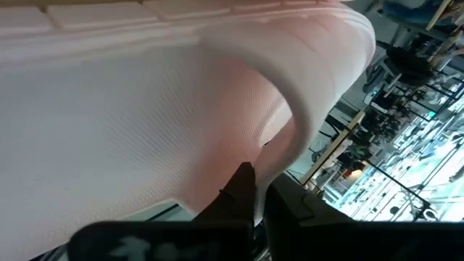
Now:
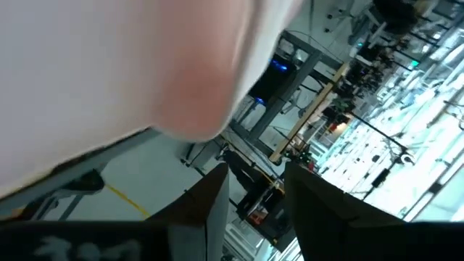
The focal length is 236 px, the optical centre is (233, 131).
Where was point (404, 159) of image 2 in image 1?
[427, 214]
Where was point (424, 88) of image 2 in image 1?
[444, 139]
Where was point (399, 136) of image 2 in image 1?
[420, 188]
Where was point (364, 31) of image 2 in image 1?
[379, 81]
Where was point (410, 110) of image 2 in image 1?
[431, 161]
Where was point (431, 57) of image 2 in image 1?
[449, 109]
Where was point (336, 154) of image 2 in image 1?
[351, 201]
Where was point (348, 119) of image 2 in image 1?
[363, 166]
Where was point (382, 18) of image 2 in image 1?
[396, 69]
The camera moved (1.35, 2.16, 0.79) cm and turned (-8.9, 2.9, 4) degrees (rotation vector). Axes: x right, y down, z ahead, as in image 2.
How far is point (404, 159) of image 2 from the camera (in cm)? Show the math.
Same point in image 1: (427, 214)
Lens distortion: small
Without the rotation = (427, 214) rotated by (8.9, -2.9, -4) degrees = (405, 160)
Disparity in x = 405 − 404 = 1 px, too small to triangulate
Depth by eye ≈ 278.8 cm
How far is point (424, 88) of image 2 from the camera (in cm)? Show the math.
Same point in image 1: (444, 139)
Lens distortion: small
Without the rotation = (444, 139) rotated by (8.9, -2.9, -4) degrees = (424, 89)
Disparity in y = 89 − 88 = 1 px, too small to triangulate
Depth by eye ≈ 317.0 cm
